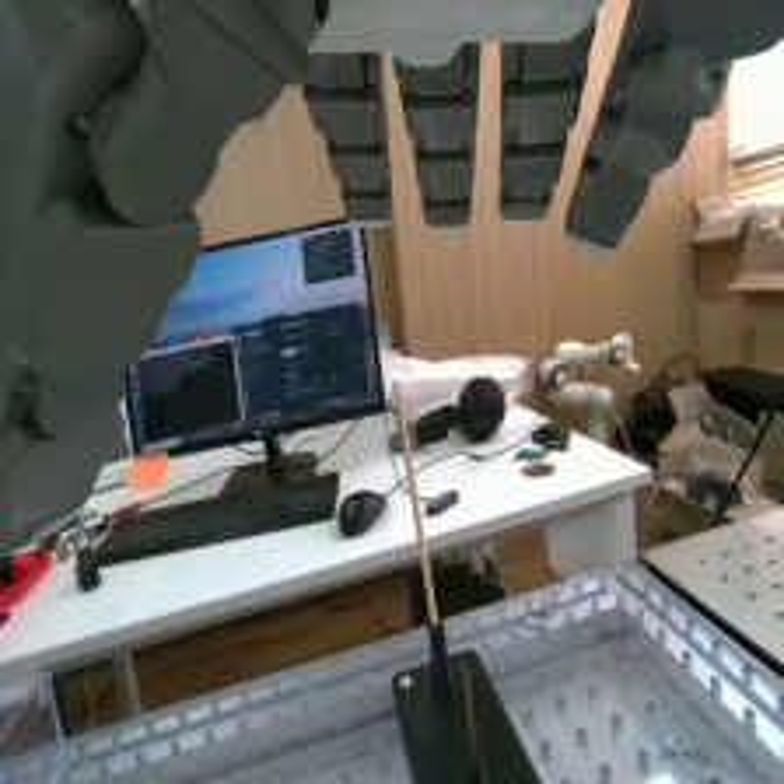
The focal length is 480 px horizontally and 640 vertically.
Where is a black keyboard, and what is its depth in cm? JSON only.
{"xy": [173, 530], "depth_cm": 85.7}
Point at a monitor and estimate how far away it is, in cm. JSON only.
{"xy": [271, 337], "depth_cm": 102.3}
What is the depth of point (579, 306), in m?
2.92
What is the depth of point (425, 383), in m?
1.11
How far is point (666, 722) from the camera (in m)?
0.30
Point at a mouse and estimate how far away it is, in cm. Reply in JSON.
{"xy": [358, 512], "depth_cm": 76.4}
